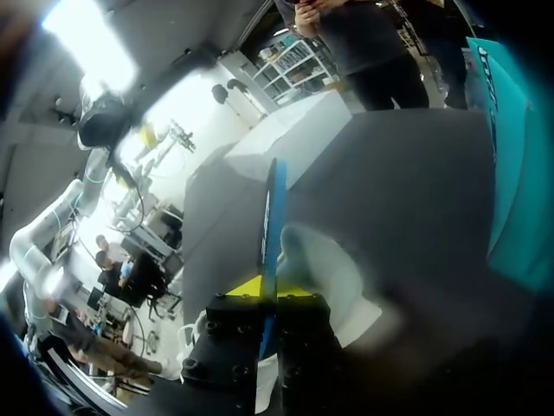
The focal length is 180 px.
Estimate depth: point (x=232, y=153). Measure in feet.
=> Around 1.9 feet.
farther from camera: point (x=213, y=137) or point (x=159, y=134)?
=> Point (x=213, y=137).
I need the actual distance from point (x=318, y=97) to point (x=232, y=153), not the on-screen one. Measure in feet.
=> Around 1.1 feet.
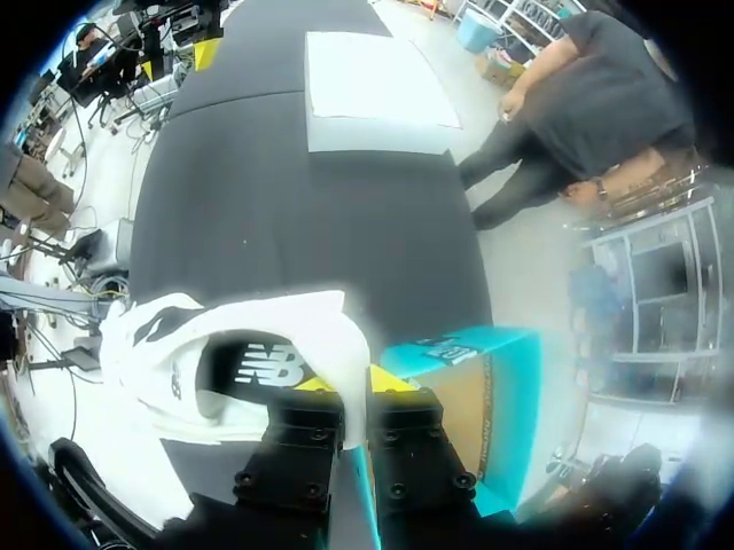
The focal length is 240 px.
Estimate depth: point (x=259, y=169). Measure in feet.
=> Around 1.3 feet.
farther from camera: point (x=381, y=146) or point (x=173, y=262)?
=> Point (x=381, y=146).
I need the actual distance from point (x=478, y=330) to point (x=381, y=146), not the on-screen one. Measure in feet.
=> Around 1.3 feet.
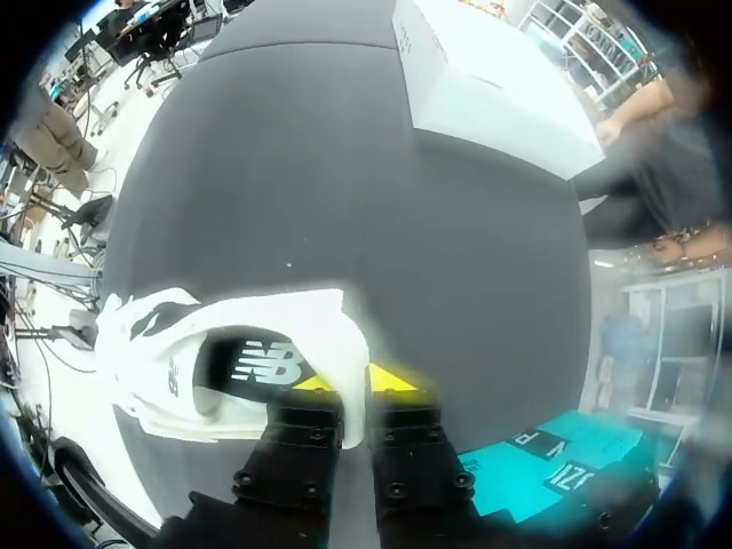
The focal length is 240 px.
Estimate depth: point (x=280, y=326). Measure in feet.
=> Around 0.4 feet.
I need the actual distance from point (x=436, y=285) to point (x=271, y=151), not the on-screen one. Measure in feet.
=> Around 0.7 feet.
